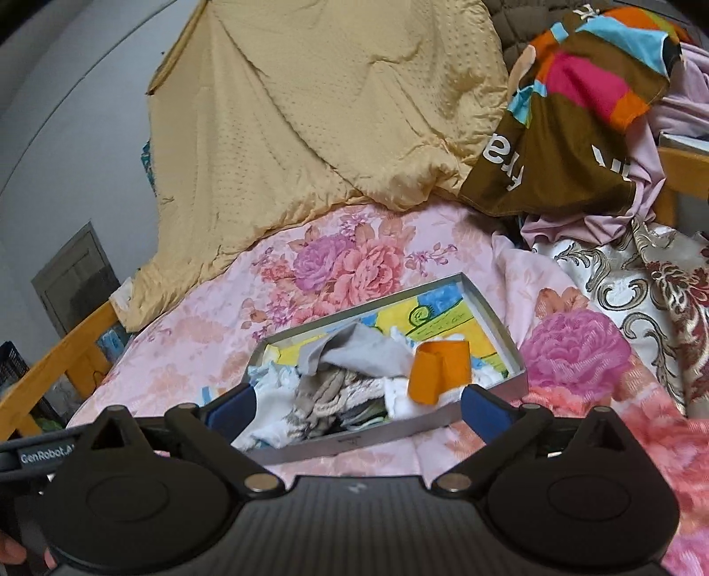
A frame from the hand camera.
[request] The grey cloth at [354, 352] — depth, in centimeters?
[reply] 33 cm.
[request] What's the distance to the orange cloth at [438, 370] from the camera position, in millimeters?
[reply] 252 mm.
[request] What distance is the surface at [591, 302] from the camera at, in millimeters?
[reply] 297 mm.
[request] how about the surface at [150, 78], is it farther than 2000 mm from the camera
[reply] No.
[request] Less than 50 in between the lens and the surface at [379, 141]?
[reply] Yes.
